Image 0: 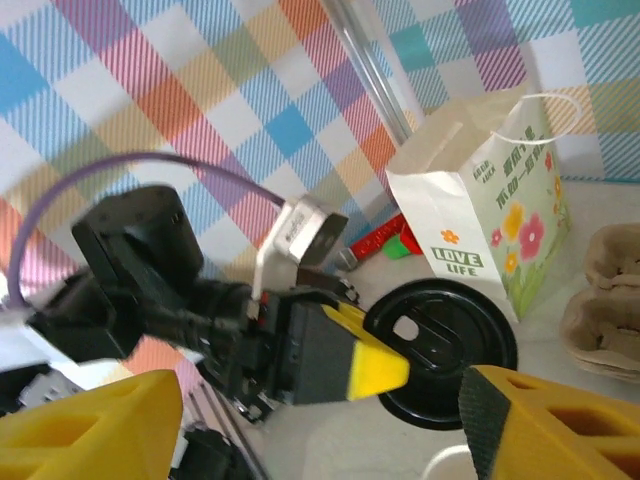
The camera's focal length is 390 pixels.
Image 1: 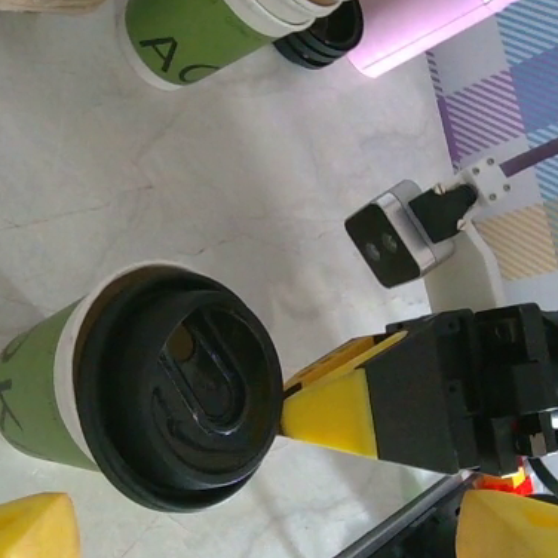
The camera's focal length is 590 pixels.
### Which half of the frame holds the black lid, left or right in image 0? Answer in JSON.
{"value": "right"}

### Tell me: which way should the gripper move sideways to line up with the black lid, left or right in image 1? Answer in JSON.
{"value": "left"}

